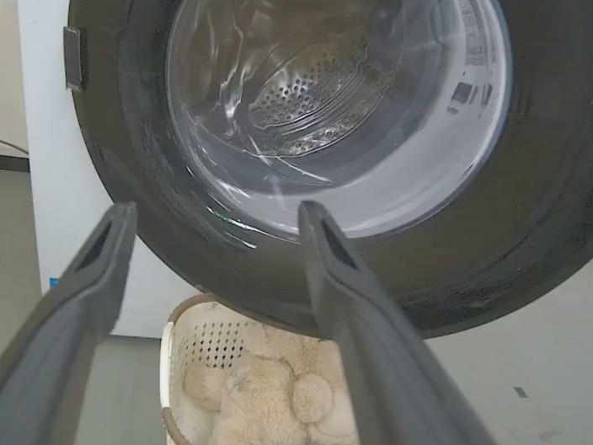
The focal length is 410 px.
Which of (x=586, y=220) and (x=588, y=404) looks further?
(x=588, y=404)

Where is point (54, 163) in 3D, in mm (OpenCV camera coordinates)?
(-291, -70, 454)

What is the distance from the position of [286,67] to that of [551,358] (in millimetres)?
806

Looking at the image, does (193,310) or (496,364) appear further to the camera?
(496,364)

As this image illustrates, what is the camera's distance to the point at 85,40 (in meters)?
0.36

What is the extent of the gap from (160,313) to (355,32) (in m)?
0.48

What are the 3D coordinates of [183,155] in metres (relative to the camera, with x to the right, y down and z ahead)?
(-0.134, -0.078, 0.471)

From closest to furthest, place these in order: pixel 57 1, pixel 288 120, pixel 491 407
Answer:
pixel 57 1, pixel 288 120, pixel 491 407

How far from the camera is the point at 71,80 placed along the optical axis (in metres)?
0.37

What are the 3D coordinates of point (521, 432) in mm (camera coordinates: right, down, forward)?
(361, 341, 747)

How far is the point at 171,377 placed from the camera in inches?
20.14

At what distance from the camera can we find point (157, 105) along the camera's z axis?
0.43 metres

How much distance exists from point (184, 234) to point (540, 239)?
1.181 feet

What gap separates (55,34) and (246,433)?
51.0cm

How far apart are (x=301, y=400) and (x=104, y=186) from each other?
35.6 cm

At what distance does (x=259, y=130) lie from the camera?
524 millimetres

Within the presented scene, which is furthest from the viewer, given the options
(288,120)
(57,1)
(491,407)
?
(491,407)

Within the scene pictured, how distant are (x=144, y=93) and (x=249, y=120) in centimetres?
14.5

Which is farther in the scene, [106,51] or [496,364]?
[496,364]

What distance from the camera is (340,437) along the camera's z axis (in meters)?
0.54

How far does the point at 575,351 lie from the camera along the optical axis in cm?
95.4

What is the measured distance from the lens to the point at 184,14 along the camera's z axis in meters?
0.40

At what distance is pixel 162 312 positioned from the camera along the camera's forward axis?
62.3 cm
